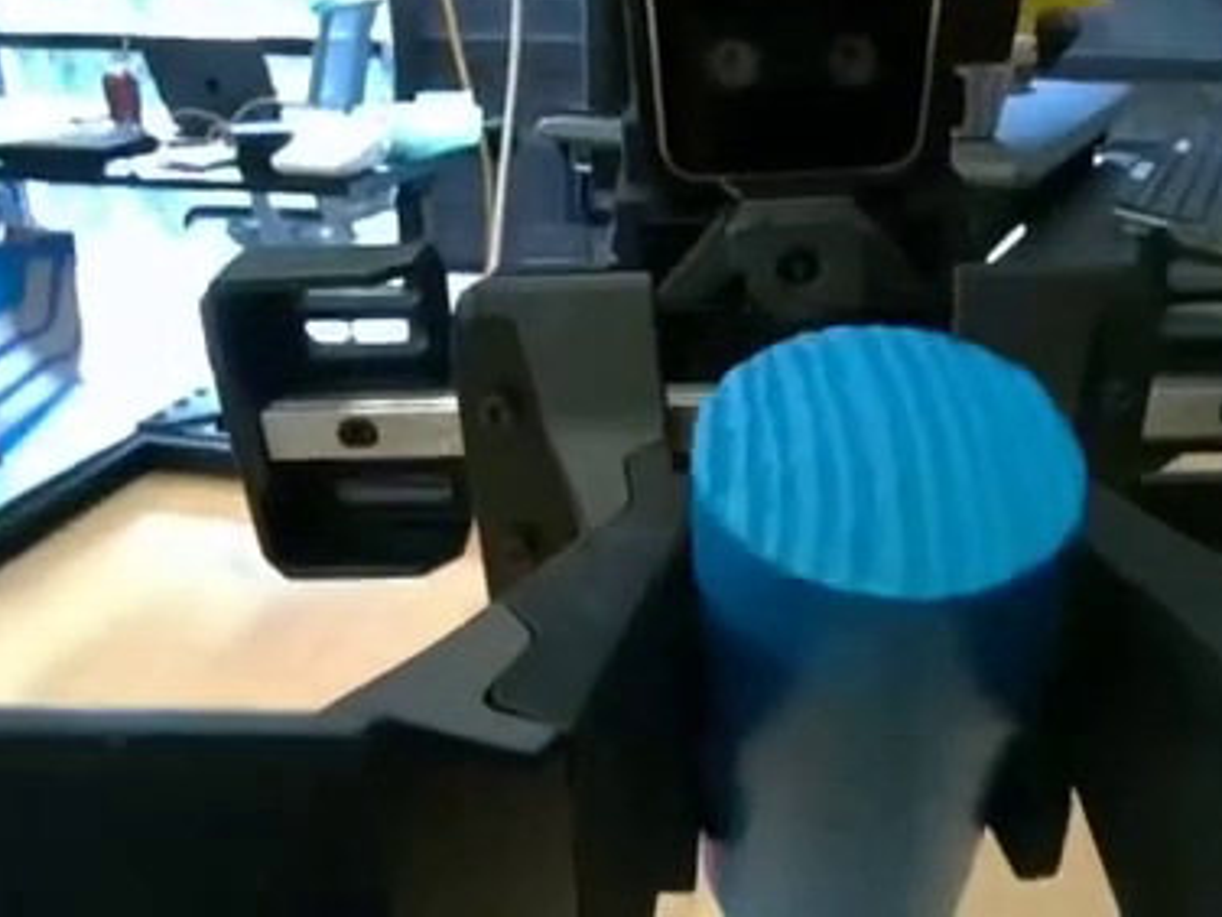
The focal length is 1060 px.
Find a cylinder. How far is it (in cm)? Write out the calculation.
Pixel: (888, 463)
Endpoints: (703, 622), (1057, 622)
Size in pixels = 1057 - 703 = 354 px
True size ≈ 2.6 cm
Depth = focal length × true size / size in pixels = 1060 × 2.6 / 354 = 7.8 cm
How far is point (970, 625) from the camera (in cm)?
7.2
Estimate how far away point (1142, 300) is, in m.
0.149
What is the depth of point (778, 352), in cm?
9.0
